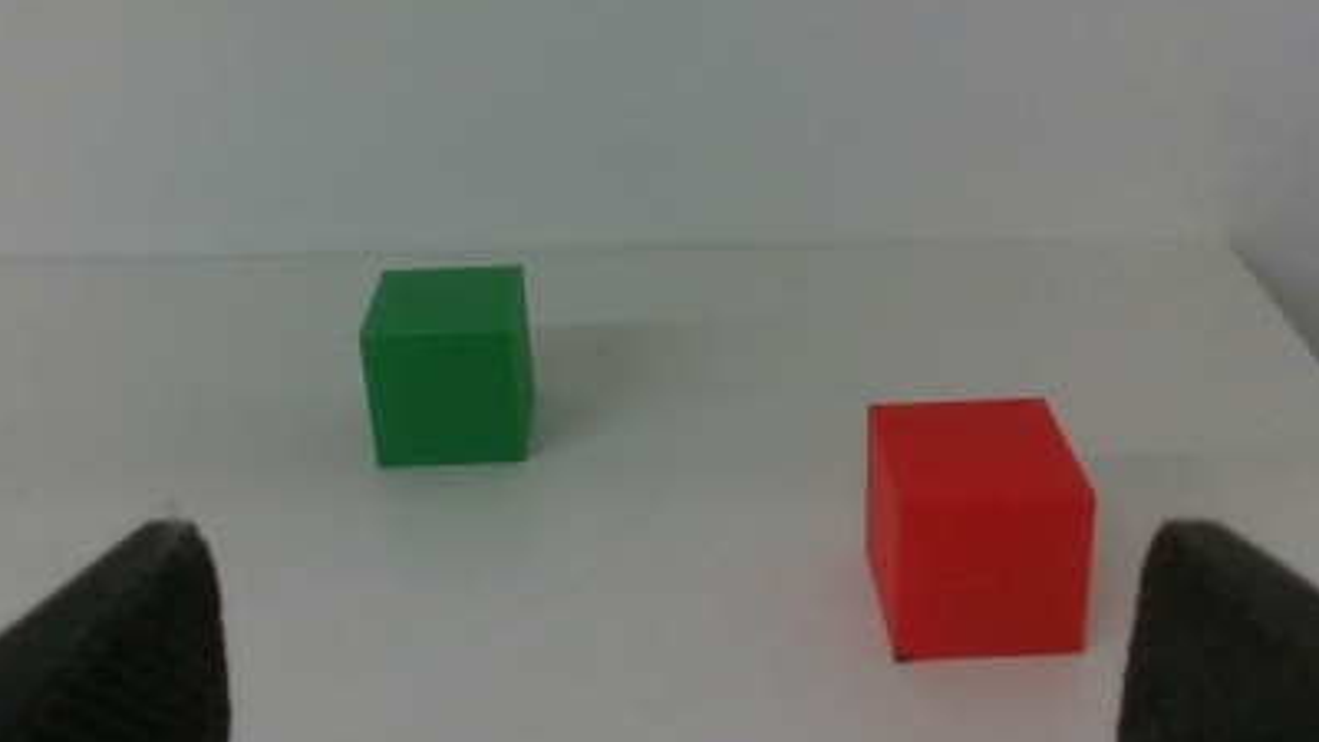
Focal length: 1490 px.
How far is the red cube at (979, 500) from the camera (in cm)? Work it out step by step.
Real size ≈ 6.6 cm
Opposite edges: (976, 404), (985, 654)
Size in the image = √((985 − 976)² + (654 − 404)²) = 250 px
Depth = focal length × real size ÷ size in the image = 1490 × 6.6 ÷ 250 = 39.3 cm
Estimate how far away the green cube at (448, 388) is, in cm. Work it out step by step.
Real size ≈ 6.8 cm
Opposite edges: (440, 268), (453, 462)
Size in the image = √((453 − 440)² + (462 − 268)²) = 194 px
Depth = focal length × real size ÷ size in the image = 1490 × 6.8 ÷ 194 = 52.2 cm
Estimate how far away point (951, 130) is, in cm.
62.9
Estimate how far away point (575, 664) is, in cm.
40.3
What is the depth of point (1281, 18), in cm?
60.3
